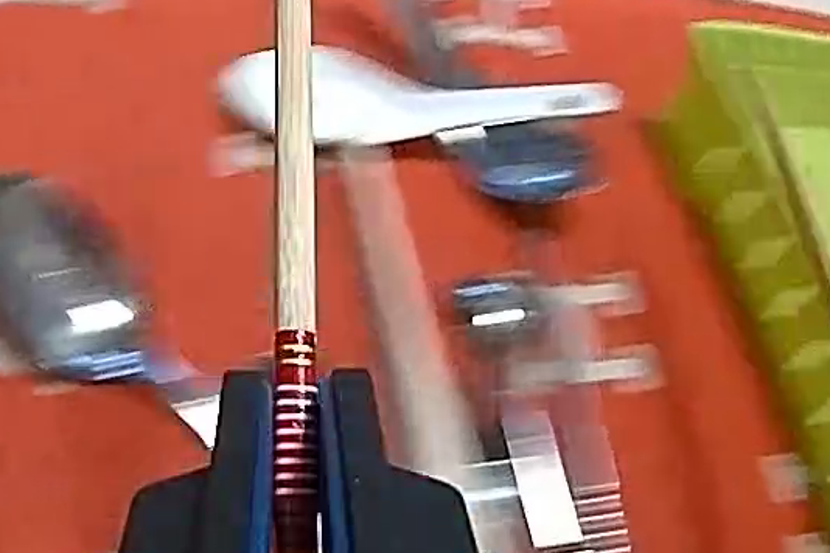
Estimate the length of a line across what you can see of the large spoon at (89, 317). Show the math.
Actual size ≈ 3.3 cm
Edge pixels: (30, 360), (134, 286)
Apparent size = √((134 − 30)² + (360 − 286)²) = 128 px
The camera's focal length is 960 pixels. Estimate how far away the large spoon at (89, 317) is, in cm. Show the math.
Distance from the camera = focal length × actual size ÷ apparent size = 960 × 3.3 ÷ 128 = 24.8 cm
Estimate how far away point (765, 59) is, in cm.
34.4
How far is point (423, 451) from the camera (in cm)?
24.2
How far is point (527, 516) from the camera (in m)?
0.238
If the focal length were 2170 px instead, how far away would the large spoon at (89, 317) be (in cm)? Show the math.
Distance from the camera = focal length × actual size ÷ apparent size = 2170 × 3.3 ÷ 128 = 55.9 cm
